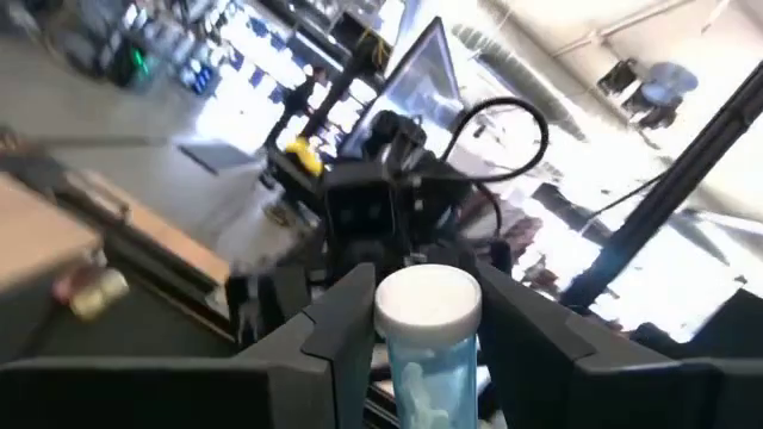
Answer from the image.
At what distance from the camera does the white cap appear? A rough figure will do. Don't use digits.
Nine centimetres
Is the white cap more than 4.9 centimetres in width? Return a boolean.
False
